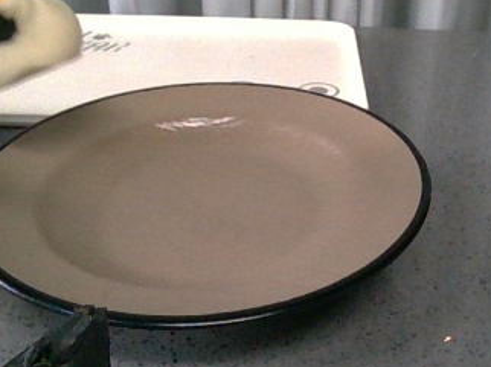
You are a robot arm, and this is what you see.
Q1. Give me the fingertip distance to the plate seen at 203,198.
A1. 258mm.

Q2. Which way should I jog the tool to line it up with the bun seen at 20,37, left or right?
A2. Left.

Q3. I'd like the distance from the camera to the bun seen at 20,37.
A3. 285mm.

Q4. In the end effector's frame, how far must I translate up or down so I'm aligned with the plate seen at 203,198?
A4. 111mm down.

